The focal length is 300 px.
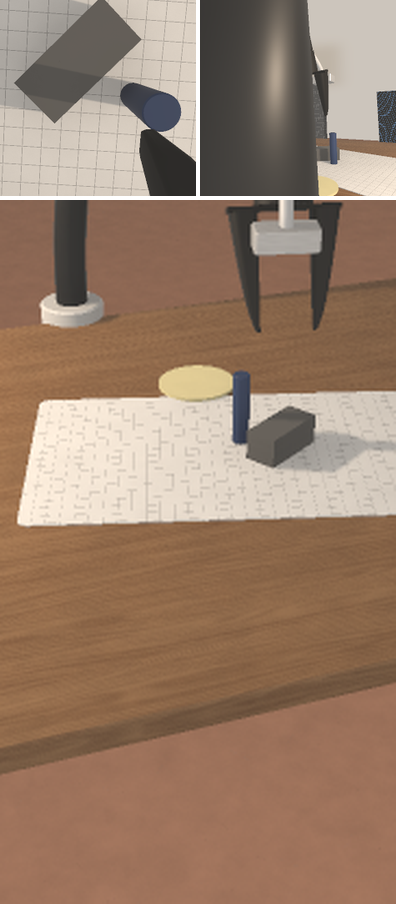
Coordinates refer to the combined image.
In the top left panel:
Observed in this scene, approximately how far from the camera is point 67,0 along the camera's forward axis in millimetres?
220

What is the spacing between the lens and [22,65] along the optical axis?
0.224m

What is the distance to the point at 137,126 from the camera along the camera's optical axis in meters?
0.234

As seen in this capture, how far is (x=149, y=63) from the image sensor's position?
22.9 centimetres

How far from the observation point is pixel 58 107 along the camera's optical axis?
0.194 meters

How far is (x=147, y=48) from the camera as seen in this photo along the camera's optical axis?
0.227 m

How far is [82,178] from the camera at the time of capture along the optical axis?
0.236 m

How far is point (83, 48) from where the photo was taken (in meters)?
0.191

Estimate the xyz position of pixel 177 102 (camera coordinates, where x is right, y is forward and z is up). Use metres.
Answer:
(0.039, 0.147, -0.002)

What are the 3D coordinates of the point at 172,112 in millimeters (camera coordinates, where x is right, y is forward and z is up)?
(36, 148, -7)

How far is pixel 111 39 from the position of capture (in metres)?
0.191

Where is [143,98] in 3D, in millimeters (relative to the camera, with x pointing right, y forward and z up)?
(23, 153, 0)
